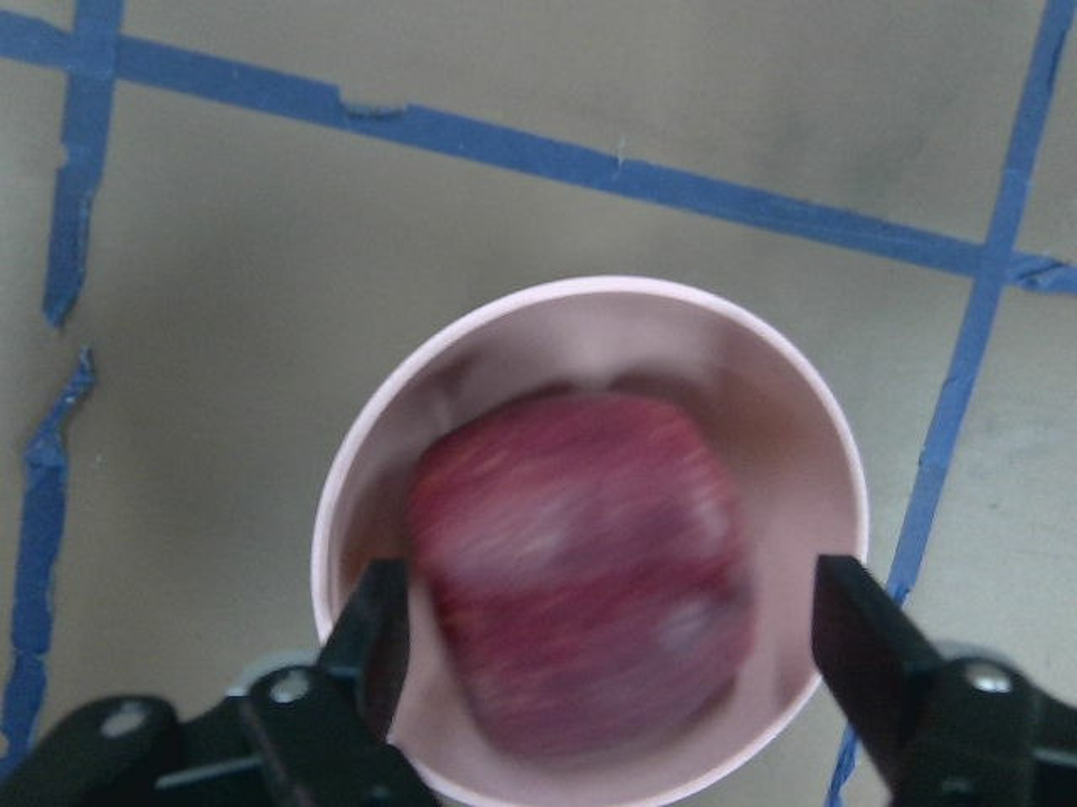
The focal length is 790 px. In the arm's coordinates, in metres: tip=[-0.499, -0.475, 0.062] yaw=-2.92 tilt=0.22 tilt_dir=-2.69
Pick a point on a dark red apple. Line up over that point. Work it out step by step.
Dark red apple: at (581, 547)
Going straight down, the gripper lands at: (608, 591)
Gap right in the picture ≈ -0.005 m
Gap up in the picture ≈ 0.008 m
Picture right, in the arm's axes = (cos(yaw), sin(yaw)) = (cos(-2.92), sin(-2.92)) = (-0.976, -0.220)
Picture up, in the arm's axes = (-sin(yaw), cos(yaw)) = (0.220, -0.976)
Move = gap right * picture right + gap up * picture up = -0.005 * (-0.976, -0.220) + 0.008 * (0.220, -0.976) = (0.007, -0.007) m
Goal = tip + move = (-0.499, -0.475) + (0.007, -0.007) = (-0.492, -0.482) m
Length of the move = sqrt(0.007^2 + (-0.007)^2) = 0.010 m
Already lined up (within 0.02 m)? 0.010 < 0.02, so yes
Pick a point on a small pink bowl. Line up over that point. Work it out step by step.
Small pink bowl: at (641, 335)
Going straight down, the gripper lands at: (608, 591)
Gap right in the picture ≈ 0.016 m
Gap up in the picture ≈ 0.049 m
Picture right, in the arm's axes = (cos(yaw), sin(yaw)) = (cos(-2.92), sin(-2.92)) = (-0.976, -0.220)
Picture up, in the arm's axes = (-sin(yaw), cos(yaw)) = (0.220, -0.976)
Move = gap right * picture right + gap up * picture up = 0.016 * (-0.976, -0.220) + 0.049 * (0.220, -0.976) = (-0.005, -0.051) m
Goal = tip + move = (-0.499, -0.475) + (-0.005, -0.051) = (-0.504, -0.526) m
Length of the move = sqrt((-0.005)^2 + (-0.051)^2) = 0.051 m
Already lined up (within 0.02 m)? 0.051 >= 0.02, so no
